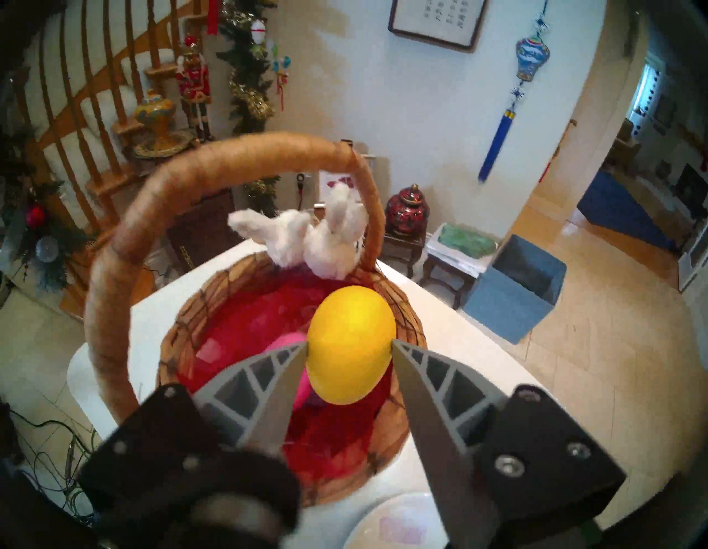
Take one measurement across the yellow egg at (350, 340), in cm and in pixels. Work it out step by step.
Physical span ≈ 5.8 cm
Endpoints: (339, 405), (360, 286)
Apparent span = √((360 - 339)² + (405 - 286)²) = 121 px
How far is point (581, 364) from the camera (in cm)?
123.8
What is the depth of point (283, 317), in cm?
26.1
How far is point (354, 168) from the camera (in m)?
0.138
